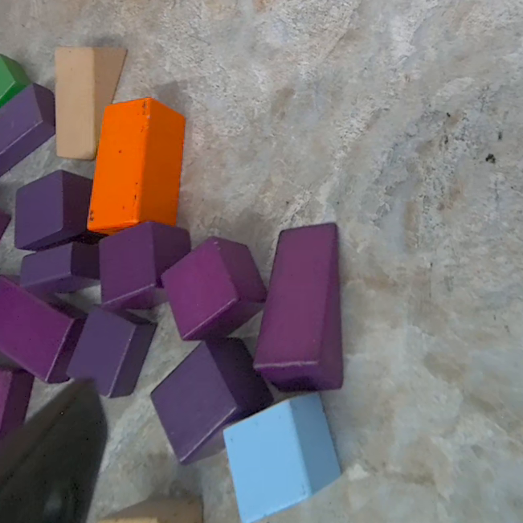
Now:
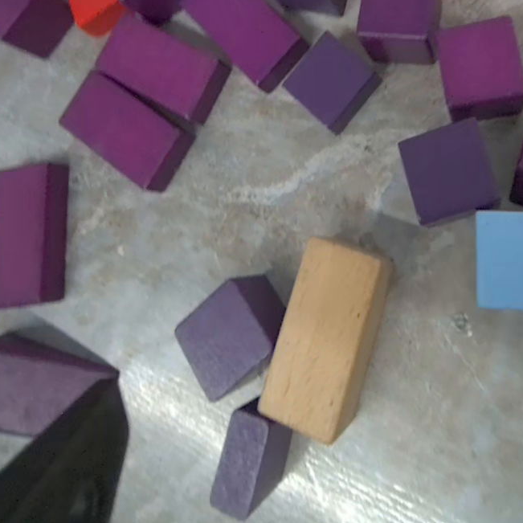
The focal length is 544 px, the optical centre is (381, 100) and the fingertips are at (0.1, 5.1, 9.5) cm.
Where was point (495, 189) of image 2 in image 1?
[233, 401]
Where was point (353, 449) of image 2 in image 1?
out of view
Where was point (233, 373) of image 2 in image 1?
out of view
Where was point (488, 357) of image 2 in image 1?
out of view
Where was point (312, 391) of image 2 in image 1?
out of view
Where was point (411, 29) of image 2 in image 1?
[141, 282]
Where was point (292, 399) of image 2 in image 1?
out of view
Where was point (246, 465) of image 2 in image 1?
out of view
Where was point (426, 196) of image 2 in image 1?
[183, 433]
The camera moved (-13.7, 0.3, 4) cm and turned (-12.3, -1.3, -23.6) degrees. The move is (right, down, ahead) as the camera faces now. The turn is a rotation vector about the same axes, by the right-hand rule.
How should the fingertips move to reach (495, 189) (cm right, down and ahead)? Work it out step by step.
Same point in image 1: (233, 401)
Lens distortion: small
With the camera's turn undone = (233, 401) rotated by (12.3, 1.3, 23.6) degrees = (180, 192)
Shift in x = 180 - 495 = -315 px
Pixels from centre = 180 - 381 = -201 px
Depth = (focal length * move right - pixels from centre * move ahead) / shift = (544 * (-13.7) - (-201) * 4) / (-315) = (-7452.8 - (-804)) / (-315) = -6648.8 / (-315) = 21.1 cm
Right of the camera ~ 4.4 cm
Down from the camera ~ 3.2 cm
Offset = (right, down, depth) - fingertips = (4.4, 3.2, 21.1) - (0.1, 5.1, 9.5) = (4.3, -1.9, 11.6) cm
Is that point where the fingertips would close? no
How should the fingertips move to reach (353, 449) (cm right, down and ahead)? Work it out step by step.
Same point in image 1: out of view, so can't triangulate
Depth by eye ~ 23.2 cm
Right of the camera ~ -1.1 cm
Down from the camera ~ 13.9 cm
Offset = (right, down, depth) - fingertips = (-1.1, 13.9, 23.2) - (0.1, 5.1, 9.5) = (-1.2, 8.8, 13.7) cm
Is that point where the fingertips would close? no
